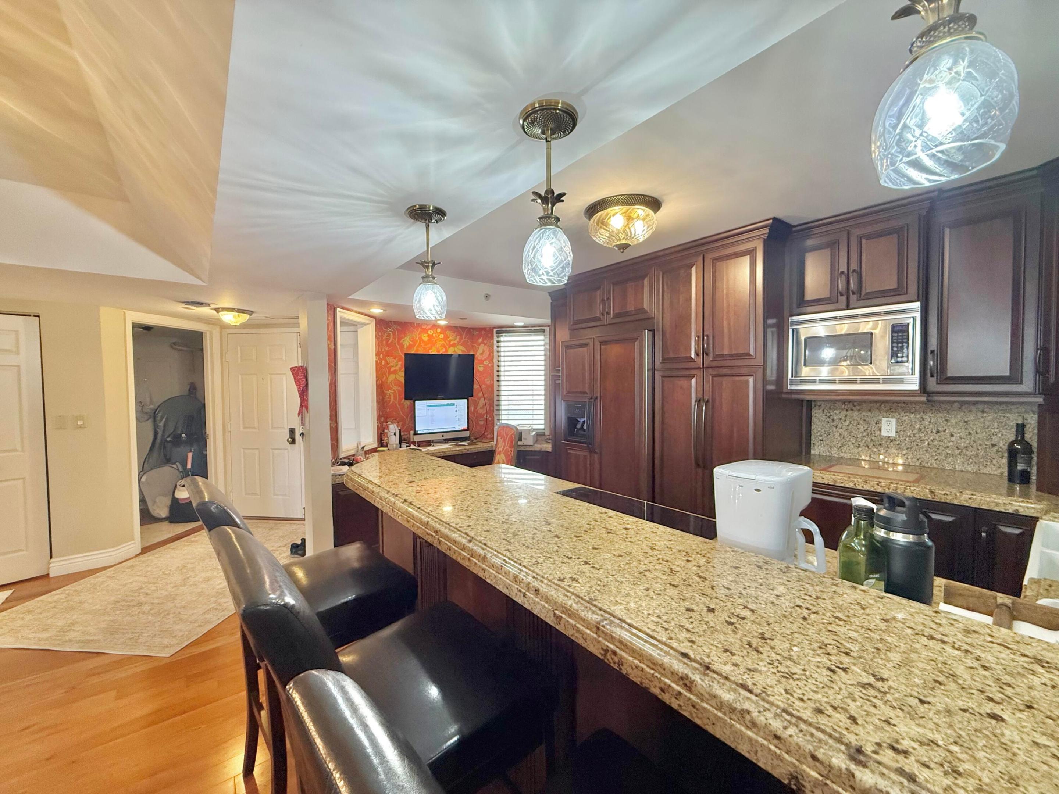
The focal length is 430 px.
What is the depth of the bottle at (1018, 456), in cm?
220.1
